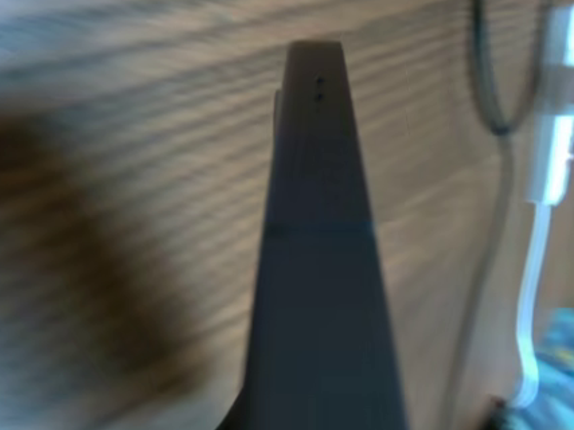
measured depth of point 416,409: 72 millimeters
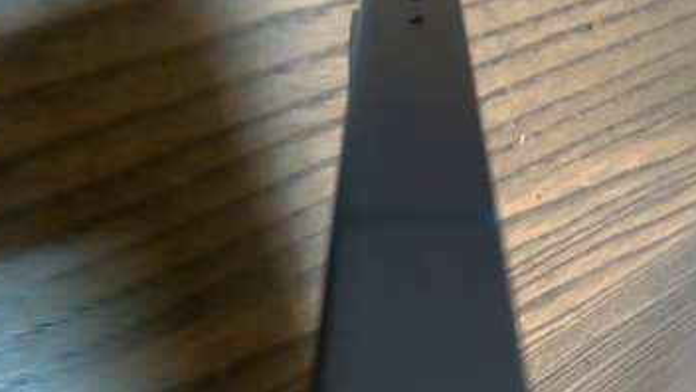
measured depth of point 689,238: 228 millimeters
